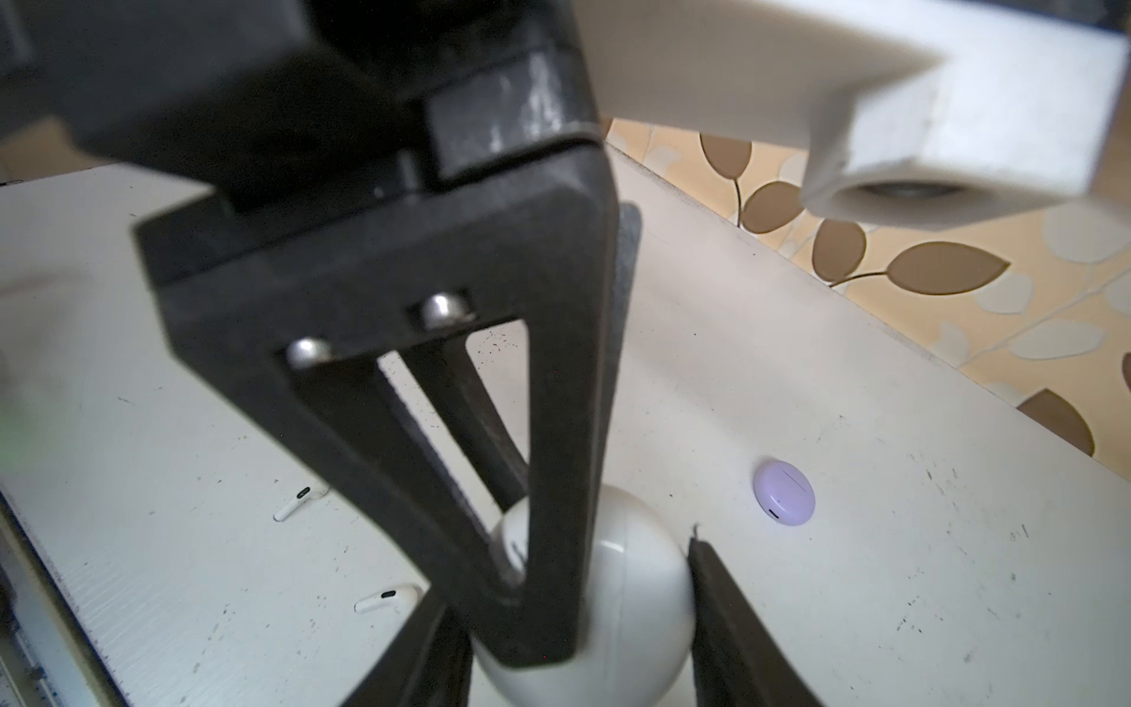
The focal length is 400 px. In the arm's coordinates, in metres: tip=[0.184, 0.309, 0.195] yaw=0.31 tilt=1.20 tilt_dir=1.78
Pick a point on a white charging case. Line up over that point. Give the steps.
White charging case: at (642, 588)
Where the gripper would land: (575, 568)
Offset right in the image ~ 0.009 m
Offset up in the image ~ -0.007 m
Image right, in the arm's axes = (cos(yaw), sin(yaw)) = (cos(0.31), sin(0.31)) = (0.952, 0.305)
Image up, in the arm's axes = (-sin(yaw), cos(yaw)) = (-0.305, 0.952)
Move = offset right * image right + offset up * image up = 0.009 * (0.952, 0.305) + (-0.007) * (-0.305, 0.952) = (0.011, -0.004) m
Target = tip + move = (0.184, 0.309) + (0.011, -0.004) = (0.195, 0.305) m
Distance to move = sqrt(0.011**2 + (-0.004)**2) = 0.012 m
Lined up already (within 0.02 m)? 0.012 < 0.02, so yes
